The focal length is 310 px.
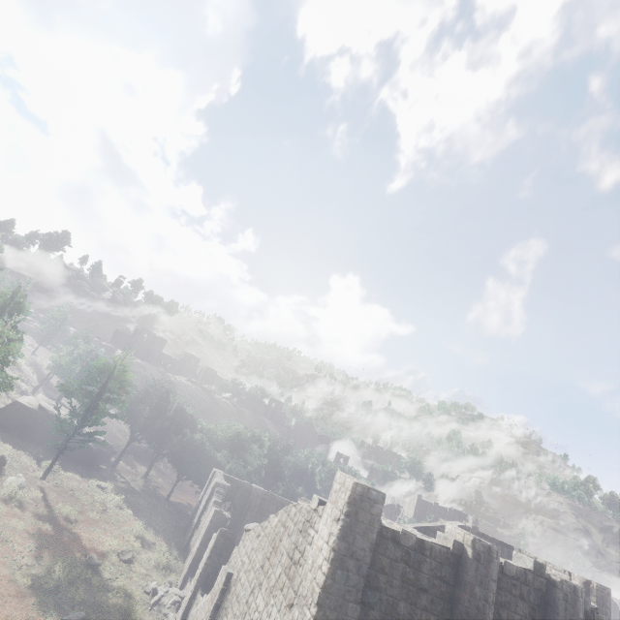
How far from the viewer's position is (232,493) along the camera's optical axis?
3478cm

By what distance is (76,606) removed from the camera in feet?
55.8

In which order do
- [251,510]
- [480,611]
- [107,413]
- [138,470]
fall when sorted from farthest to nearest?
1. [138,470]
2. [251,510]
3. [107,413]
4. [480,611]

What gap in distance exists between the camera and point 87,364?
47844 mm

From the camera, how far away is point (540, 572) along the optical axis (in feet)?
38.5

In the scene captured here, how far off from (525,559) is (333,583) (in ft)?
27.5

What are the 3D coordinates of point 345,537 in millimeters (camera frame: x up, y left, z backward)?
(-6945, -1081, -9477)

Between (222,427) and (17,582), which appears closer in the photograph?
(17,582)

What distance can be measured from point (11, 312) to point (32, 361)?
4352cm

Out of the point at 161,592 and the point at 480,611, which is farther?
the point at 161,592

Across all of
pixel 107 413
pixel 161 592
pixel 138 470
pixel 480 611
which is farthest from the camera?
pixel 138 470

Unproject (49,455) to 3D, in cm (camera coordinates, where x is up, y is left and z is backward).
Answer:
(-1434, 2559, -3050)

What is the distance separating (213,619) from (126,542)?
46.1 feet

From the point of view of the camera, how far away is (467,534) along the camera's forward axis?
1102 centimetres

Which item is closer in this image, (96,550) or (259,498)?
(96,550)

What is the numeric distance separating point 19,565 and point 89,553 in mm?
4845

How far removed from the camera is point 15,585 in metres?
16.0

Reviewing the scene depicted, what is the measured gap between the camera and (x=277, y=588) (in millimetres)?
11711

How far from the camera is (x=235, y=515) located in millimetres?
34344

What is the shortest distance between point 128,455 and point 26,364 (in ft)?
83.4

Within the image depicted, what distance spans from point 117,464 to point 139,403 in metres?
7.63

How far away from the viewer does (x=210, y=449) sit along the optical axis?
45.3m

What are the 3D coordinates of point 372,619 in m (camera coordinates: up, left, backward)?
(-9.49, -1.91, -9.50)
